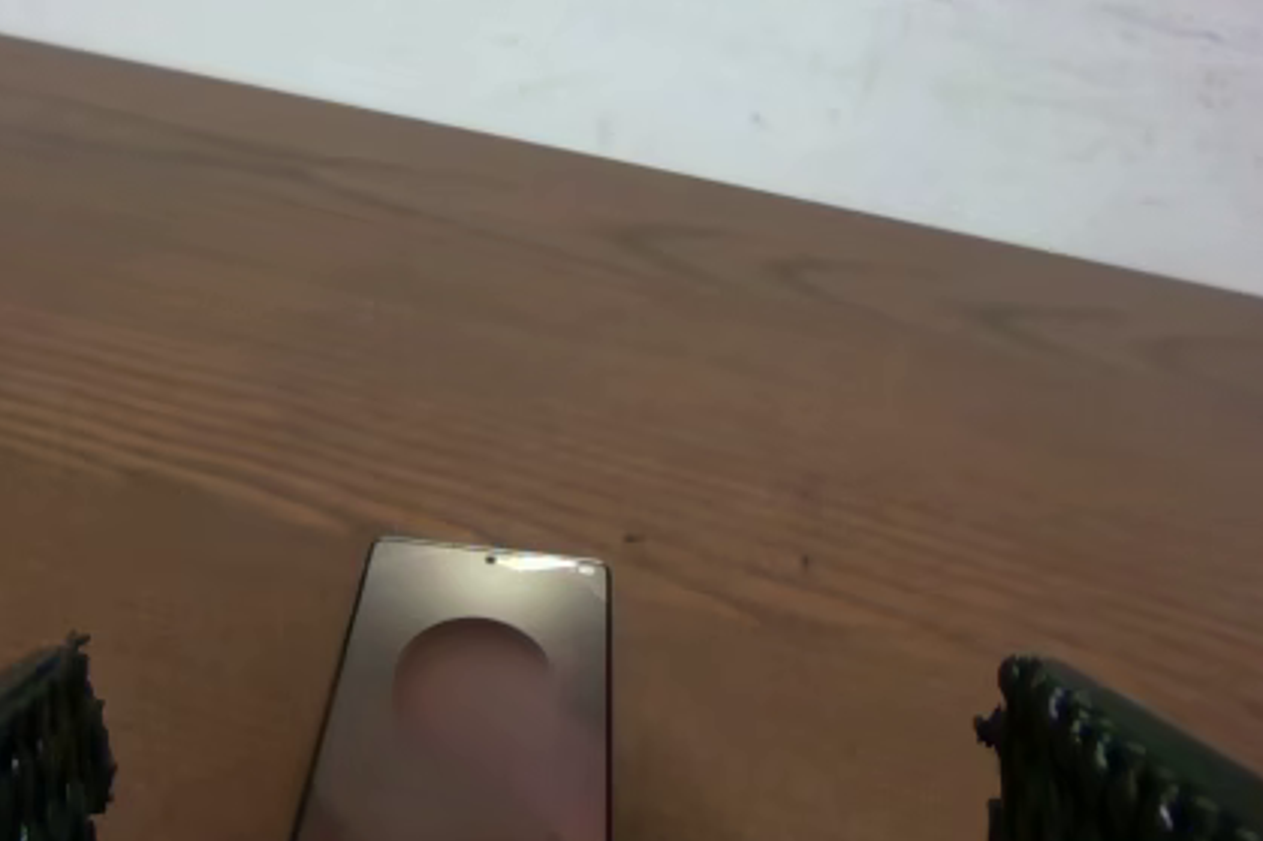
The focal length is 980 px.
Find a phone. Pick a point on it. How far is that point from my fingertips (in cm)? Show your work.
Where the fingertips would meet: at (564, 710), depth: about 9.5 cm
Phone: at (456, 800), depth: about 25.1 cm
Ahead = object depth - fingertip depth = 25.1 - 9.5 = 15.6 cm
Right of the fingertips: about -2.9 cm
Down from the fingertips: about 7.9 cm
Straight-line distance = sqrt(ahead^2 + right^2 + down^2) = sqrt(15.6^2 + (-2.9)^2 + 7.9^2) = 17.7 cm
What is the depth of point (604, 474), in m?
0.366
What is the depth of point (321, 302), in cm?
42.8
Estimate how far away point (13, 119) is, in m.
0.524
